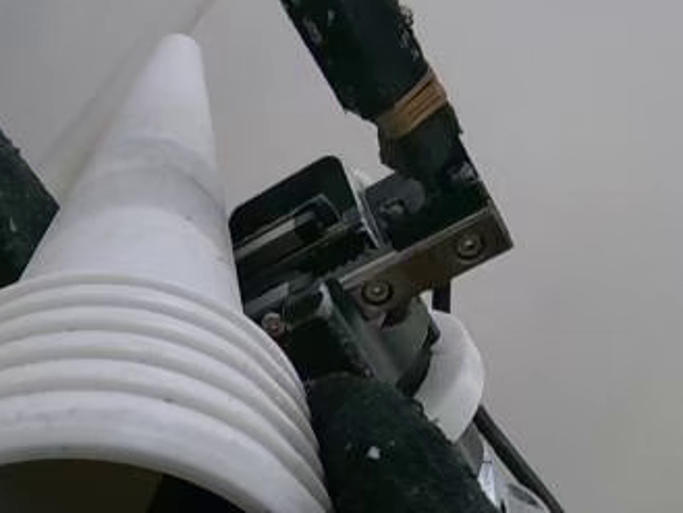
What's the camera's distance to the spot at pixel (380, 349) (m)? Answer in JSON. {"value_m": 0.170}
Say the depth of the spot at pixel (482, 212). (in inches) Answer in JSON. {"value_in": 6.2}
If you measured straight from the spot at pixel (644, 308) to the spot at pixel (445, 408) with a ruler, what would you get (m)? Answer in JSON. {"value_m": 0.528}
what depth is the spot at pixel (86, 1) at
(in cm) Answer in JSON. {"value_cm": 85.7}
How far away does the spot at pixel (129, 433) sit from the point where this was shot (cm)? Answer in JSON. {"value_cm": 5.8}
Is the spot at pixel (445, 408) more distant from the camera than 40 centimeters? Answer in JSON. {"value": false}
